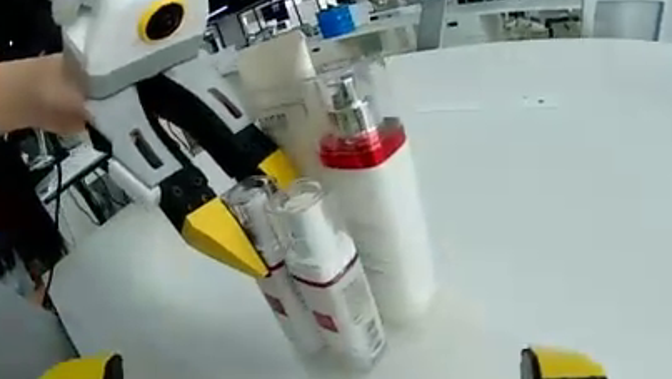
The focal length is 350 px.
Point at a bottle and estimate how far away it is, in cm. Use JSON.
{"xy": [322, 261], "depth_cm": 15.4}
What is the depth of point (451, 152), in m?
0.395
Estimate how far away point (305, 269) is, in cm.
15.9
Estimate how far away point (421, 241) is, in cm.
19.2
